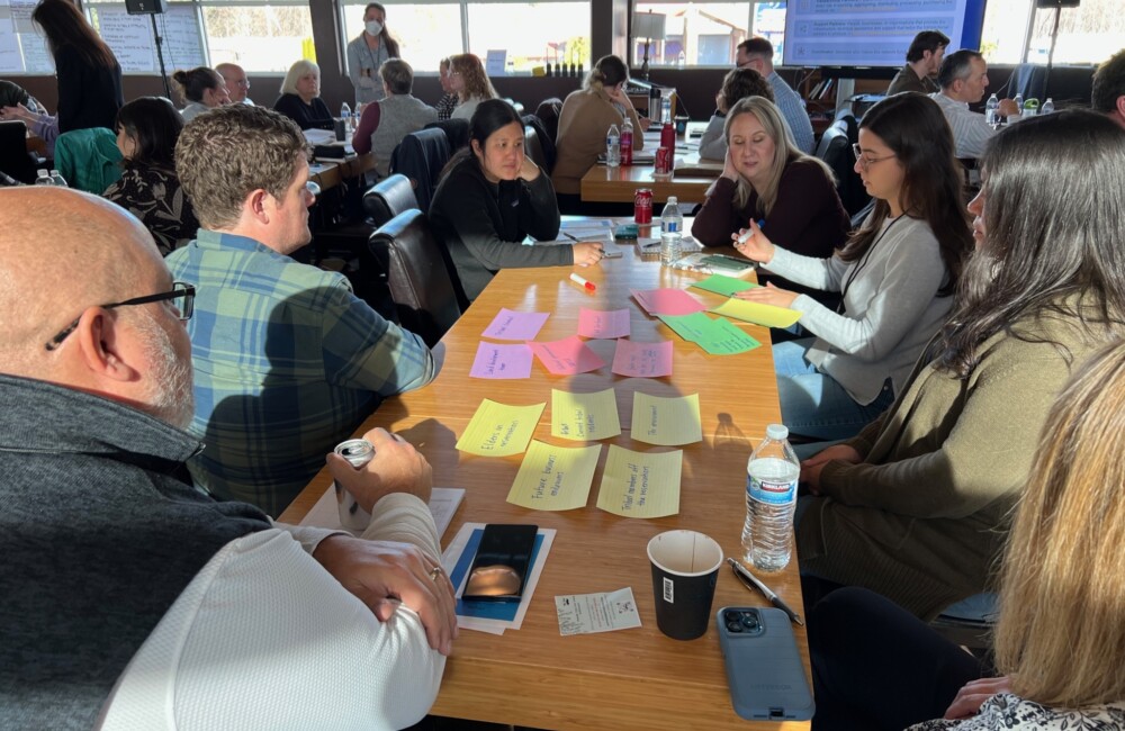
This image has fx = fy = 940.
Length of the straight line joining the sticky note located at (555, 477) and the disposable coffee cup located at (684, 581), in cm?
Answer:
36.3 cm
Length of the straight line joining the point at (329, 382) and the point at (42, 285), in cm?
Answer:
66.8 cm
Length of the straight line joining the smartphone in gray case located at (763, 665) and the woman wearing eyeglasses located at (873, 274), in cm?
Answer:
112.6 cm
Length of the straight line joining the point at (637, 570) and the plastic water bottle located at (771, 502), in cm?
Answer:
17.3 cm
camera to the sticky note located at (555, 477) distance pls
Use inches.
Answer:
50.6 in
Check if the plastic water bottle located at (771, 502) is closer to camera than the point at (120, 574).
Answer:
No
